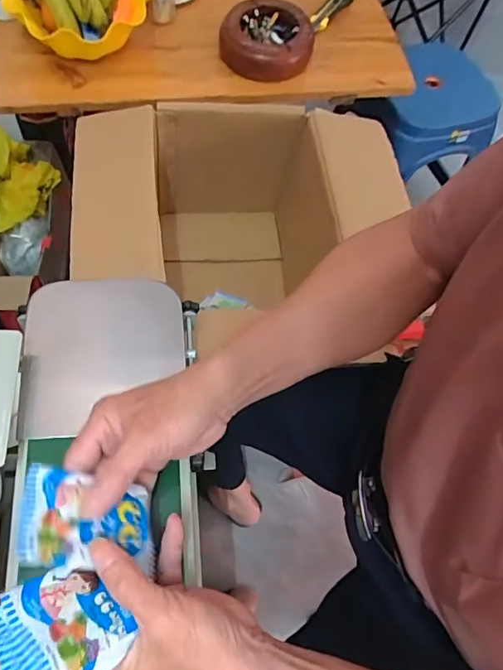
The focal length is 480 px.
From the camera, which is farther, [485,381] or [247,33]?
[247,33]

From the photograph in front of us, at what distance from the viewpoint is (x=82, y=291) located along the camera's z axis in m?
0.478

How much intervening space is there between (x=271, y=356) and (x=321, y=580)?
82.0cm

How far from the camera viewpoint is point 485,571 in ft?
0.973

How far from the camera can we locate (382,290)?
403 mm

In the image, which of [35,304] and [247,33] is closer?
[35,304]

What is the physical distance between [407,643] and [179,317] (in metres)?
0.393

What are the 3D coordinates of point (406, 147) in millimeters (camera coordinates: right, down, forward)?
(329, -404, 1125)

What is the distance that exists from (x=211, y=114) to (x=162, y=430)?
2.157 feet

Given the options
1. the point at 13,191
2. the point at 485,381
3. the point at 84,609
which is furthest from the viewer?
the point at 13,191

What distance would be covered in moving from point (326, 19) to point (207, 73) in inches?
10.59

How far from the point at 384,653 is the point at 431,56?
1287 millimetres

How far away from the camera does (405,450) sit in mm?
395

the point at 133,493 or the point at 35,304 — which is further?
the point at 35,304

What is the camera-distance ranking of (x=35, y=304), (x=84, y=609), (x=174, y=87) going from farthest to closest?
(x=174, y=87), (x=35, y=304), (x=84, y=609)

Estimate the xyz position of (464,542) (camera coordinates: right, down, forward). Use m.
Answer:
(0.135, 0.136, 0.319)

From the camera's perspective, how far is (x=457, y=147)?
1172 mm

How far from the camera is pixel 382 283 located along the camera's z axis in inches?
15.78

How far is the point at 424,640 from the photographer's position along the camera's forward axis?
447 mm

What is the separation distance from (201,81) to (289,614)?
1058 millimetres

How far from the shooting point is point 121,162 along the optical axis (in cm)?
87.5

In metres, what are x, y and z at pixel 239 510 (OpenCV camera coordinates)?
(-0.029, 0.354, 0.930)

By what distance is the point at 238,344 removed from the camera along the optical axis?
362 mm
